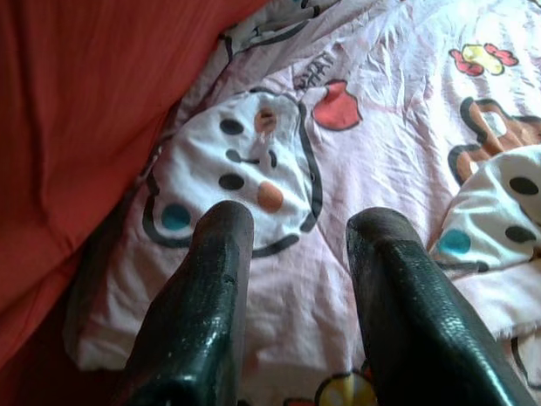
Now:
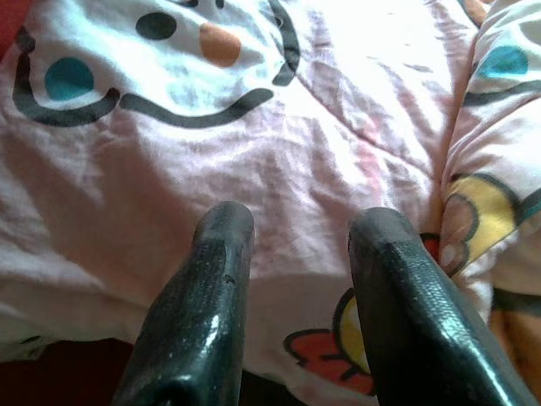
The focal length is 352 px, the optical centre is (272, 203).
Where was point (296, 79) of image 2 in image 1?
[316, 225]
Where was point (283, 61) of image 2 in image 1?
[309, 210]
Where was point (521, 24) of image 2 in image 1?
[473, 213]
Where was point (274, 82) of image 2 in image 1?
[301, 228]
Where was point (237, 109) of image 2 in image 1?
[274, 248]
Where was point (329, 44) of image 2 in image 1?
[342, 201]
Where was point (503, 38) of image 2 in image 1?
[459, 222]
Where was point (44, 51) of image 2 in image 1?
[164, 197]
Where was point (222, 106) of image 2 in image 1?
[265, 243]
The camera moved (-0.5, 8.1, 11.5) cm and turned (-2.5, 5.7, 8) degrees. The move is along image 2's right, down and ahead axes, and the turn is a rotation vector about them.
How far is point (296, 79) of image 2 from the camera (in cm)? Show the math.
Match in image 1: (316, 225)
Lens distortion: small
With the camera's turn undone = (316, 225) rotated by (2.5, -5.7, -8) degrees = (282, 206)
Shift in y = 206 - 79 = 127 px
Pixels from centre = 206 - 203 = 3 px
Depth = (focal length * move down - pixels from centre * move ahead) / shift = (352 * 8.1 - 3 * 11.5) / 127 = (2851.2 - 34.5) / 127 = 2816.7 / 127 = 22.2 cm
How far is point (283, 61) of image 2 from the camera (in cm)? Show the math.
Match in image 1: (309, 210)
Lens distortion: small
With the camera's turn undone = (309, 210) rotated by (2.5, -5.7, -8) degrees = (274, 192)
Shift in y = 192 - 61 = 131 px
Pixels from centre = 192 - 203 = -11 px
Depth = (focal length * move down - pixels from centre * move ahead) / shift = (352 * 8.1 - (-11) * 11.5) / 131 = (2851.2 - (-126.5)) / 131 = 2977.7 / 131 = 22.7 cm
